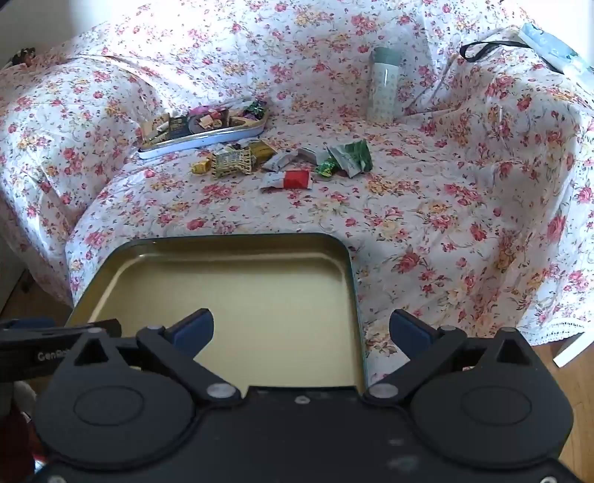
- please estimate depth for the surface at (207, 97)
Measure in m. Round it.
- About 0.65 m.
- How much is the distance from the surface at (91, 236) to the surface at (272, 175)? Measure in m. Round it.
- My estimate is 0.32 m.
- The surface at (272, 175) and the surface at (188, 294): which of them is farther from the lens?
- I think the surface at (272, 175).
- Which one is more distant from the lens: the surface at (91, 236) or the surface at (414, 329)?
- The more distant is the surface at (91, 236).
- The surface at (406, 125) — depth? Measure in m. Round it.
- It's 0.55 m away.
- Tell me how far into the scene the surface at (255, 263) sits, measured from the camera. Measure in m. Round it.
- Close to 0.32 m.
